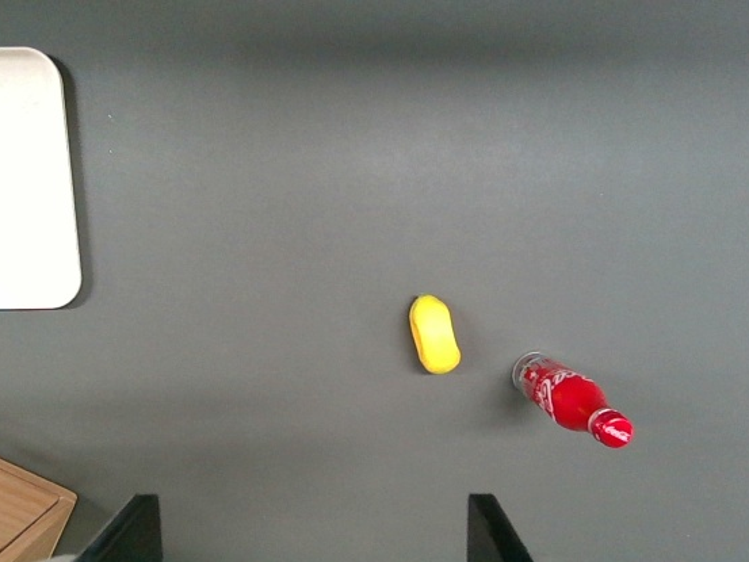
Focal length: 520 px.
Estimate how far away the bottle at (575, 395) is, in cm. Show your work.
Actual span: about 5.3 cm
Opposite edges: (560, 425), (586, 377)
Span in pixels = sqrt((586 - 560)^2 + (425 - 377)^2) = 55 px
Distance from the camera = focal length * actual span / span in pixels = 520 * 5.3 / 55 = 50.1 cm
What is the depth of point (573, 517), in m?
0.627
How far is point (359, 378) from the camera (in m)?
0.594
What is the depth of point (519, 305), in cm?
58.6
